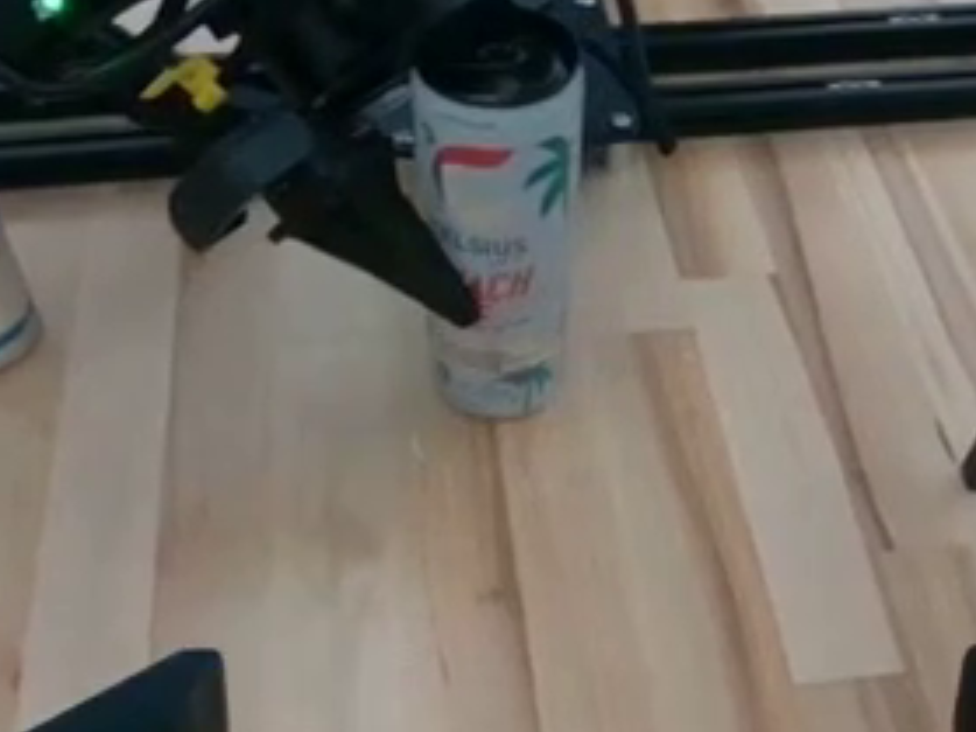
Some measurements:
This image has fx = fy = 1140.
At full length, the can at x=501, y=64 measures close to 0.16 m.
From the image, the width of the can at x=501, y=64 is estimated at 0.05 m.
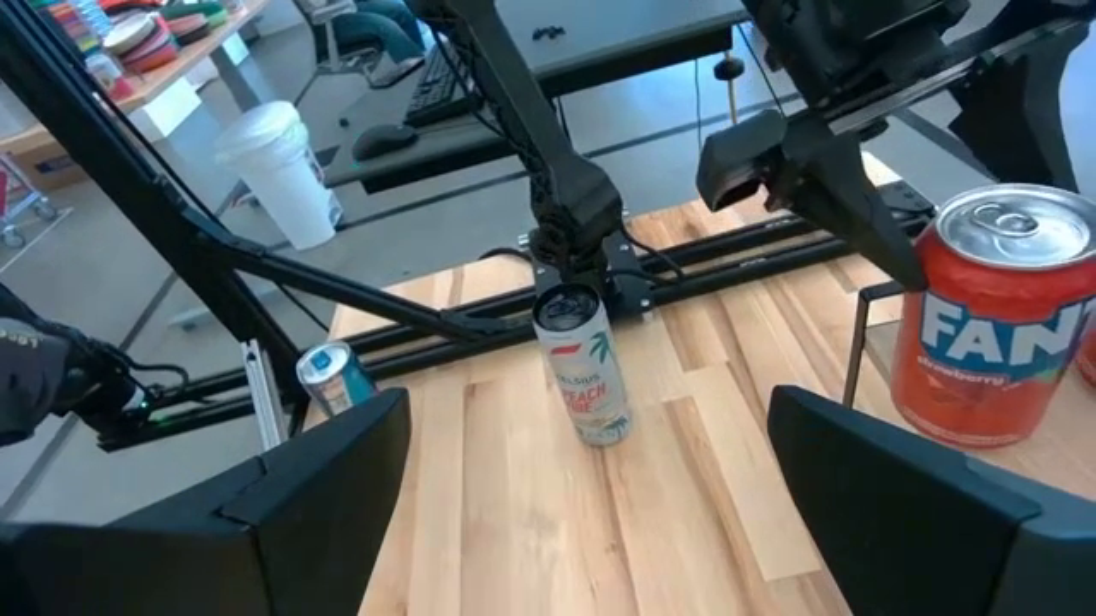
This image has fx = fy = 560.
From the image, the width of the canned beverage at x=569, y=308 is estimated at 0.05 m.
